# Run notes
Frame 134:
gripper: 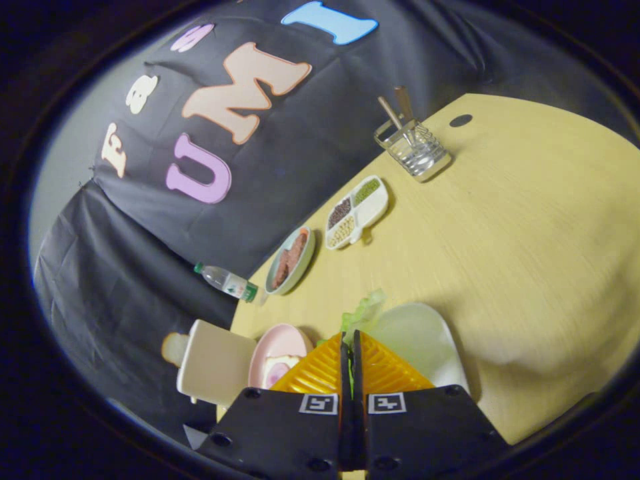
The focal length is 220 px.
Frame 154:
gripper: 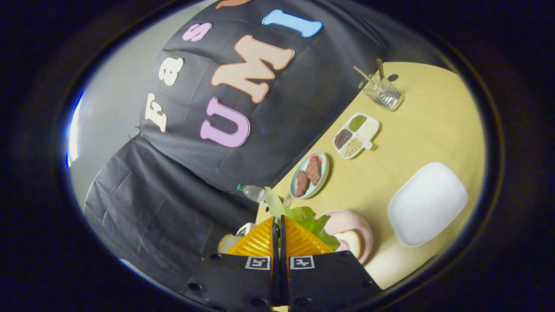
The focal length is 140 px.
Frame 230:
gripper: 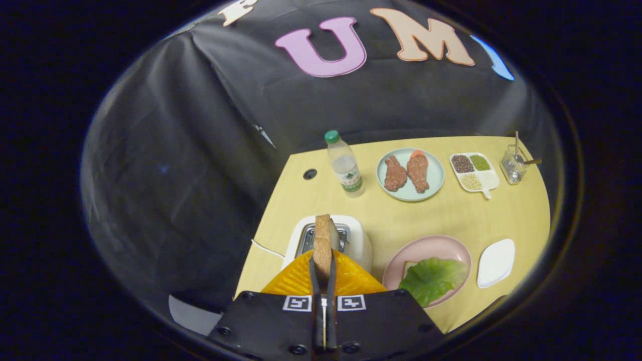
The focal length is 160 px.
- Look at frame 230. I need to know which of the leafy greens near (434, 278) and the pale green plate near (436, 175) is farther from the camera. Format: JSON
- {"result": "pale green plate"}
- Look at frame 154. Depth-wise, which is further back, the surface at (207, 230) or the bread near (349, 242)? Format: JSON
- {"result": "surface at (207, 230)"}
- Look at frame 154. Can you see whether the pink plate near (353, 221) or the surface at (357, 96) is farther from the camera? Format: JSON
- {"result": "surface at (357, 96)"}
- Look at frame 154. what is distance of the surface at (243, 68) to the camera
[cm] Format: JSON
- {"result_cm": 55.4}
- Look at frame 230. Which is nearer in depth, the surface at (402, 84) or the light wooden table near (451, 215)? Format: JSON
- {"result": "light wooden table near (451, 215)"}
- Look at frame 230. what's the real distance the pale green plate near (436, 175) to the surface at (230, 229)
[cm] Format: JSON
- {"result_cm": 86.9}
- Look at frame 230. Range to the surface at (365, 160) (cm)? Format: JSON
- {"result_cm": 58.9}
